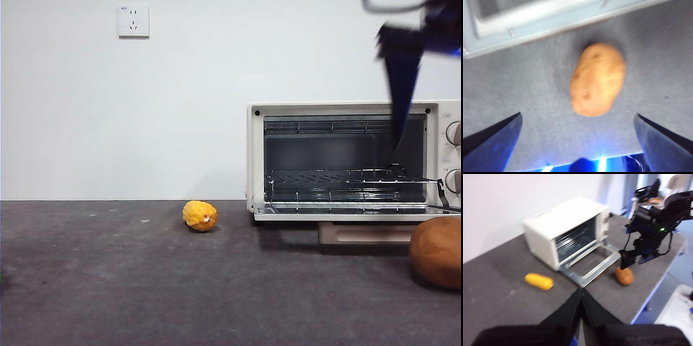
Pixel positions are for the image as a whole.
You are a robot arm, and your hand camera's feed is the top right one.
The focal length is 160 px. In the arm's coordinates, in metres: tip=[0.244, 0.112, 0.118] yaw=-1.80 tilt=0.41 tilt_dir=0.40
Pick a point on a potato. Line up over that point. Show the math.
Potato: pixel (598, 79)
Spot straight below the gripper: (593, 104)
Error right in the picture ~ 0.006 m
Error up in the picture ~ 0.030 m
Picture right, in the arm's axes = (cos(yaw), sin(yaw)) = (cos(-1.80), sin(-1.80)) = (-0.227, -0.974)
Picture up, in the arm's axes = (-sin(yaw), cos(yaw)) = (0.974, -0.227)
Move = error right * picture right + error up * picture up = 0.006 * (-0.227, -0.974) + 0.030 * (0.974, -0.227) = (0.028, -0.013) m
Target = tip + move = (0.244, 0.112) + (0.028, -0.013) = (0.272, 0.099) m
Distance to move = sqrt(0.028**2 + (-0.013)**2) = 0.031 m
Already lined up (within 0.02 m)? 0.031 >= 0.02, so no
